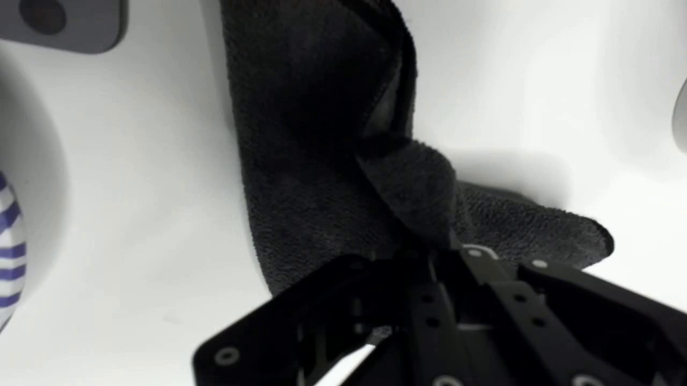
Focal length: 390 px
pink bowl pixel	Not in view
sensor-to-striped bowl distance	13.2 cm
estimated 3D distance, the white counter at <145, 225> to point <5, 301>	5.3 cm
